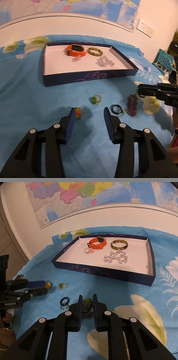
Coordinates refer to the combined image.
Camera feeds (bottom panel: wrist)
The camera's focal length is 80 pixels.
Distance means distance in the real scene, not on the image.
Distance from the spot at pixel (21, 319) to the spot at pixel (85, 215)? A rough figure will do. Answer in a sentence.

They're about 500 mm apart.

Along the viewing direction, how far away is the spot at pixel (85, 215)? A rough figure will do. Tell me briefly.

Close to 362 mm.

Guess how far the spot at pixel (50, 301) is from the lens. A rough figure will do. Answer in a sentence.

It's 180 mm away.

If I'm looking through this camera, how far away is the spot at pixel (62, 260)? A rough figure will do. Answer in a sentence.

That's 296 mm.

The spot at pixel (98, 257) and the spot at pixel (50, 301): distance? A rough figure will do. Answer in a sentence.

That's roughly 181 mm.

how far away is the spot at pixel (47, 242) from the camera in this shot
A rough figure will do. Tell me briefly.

Roughly 662 mm.

